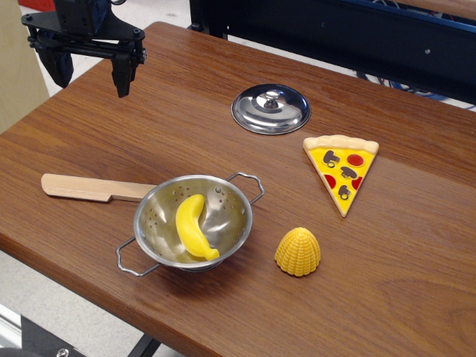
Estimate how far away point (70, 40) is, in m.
0.390
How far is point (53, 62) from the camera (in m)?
0.392
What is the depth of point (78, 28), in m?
0.362
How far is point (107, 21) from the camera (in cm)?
38.0
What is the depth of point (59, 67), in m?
0.402
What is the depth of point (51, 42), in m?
0.386
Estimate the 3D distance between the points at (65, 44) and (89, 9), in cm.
5.4
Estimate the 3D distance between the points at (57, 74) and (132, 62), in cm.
7.1
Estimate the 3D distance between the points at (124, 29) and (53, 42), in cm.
6.4
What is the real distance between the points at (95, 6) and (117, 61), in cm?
4.6
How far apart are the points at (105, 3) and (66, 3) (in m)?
0.043
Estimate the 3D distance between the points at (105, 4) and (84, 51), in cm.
4.4
